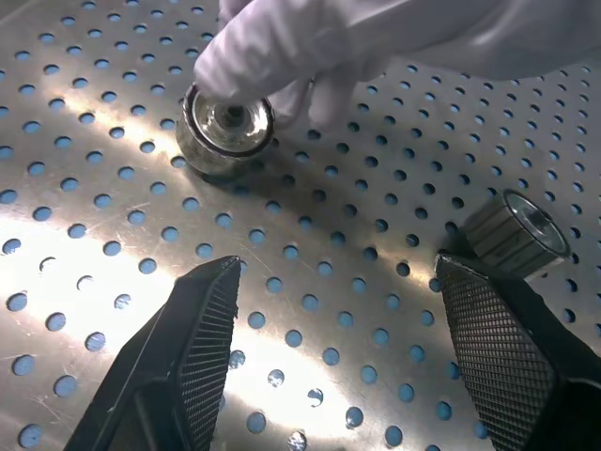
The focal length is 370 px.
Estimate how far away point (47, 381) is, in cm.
12.5
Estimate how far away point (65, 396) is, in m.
0.124
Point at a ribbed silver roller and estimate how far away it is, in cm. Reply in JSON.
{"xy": [514, 235], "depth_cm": 15.4}
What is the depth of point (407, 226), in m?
0.183
